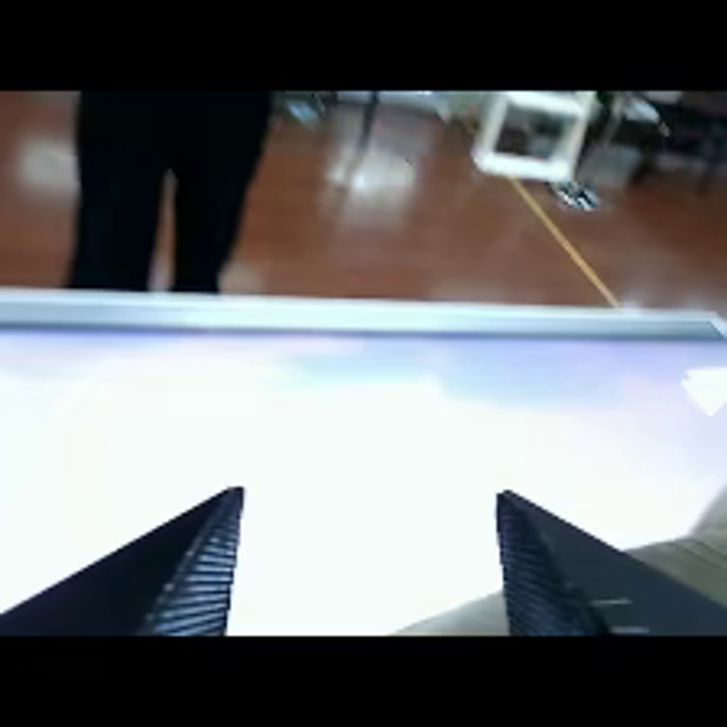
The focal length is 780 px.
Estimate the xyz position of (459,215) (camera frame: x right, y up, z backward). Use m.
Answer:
(0.474, 0.699, -3.301)

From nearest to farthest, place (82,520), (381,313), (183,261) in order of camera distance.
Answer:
(82,520), (381,313), (183,261)

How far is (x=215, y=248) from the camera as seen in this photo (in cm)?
172.4

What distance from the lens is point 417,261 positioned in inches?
114.16

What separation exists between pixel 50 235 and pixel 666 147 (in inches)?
134.89

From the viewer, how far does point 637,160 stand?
14.313ft

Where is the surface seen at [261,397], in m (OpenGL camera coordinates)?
(-0.103, -0.021, -0.934)

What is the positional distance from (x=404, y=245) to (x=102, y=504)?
235.1 cm

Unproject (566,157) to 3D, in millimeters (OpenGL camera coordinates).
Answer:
(1110, 1133, -3944)

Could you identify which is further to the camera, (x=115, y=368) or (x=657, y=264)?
(x=657, y=264)

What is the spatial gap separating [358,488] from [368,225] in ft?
7.511

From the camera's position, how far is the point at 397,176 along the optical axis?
11.296ft

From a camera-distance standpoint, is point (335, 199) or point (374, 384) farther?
point (335, 199)

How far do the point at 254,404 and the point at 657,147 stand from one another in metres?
4.076

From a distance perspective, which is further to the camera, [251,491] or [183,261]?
[183,261]

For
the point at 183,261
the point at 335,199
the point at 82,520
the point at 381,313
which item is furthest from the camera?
the point at 335,199

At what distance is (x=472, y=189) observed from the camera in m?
3.547

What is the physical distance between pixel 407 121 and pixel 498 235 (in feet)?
3.602

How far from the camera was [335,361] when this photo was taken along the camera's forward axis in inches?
40.38

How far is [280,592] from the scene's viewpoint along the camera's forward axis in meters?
0.734

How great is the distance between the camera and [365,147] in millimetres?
3600

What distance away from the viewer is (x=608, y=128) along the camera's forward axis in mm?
3819

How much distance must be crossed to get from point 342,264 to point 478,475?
6.271 feet
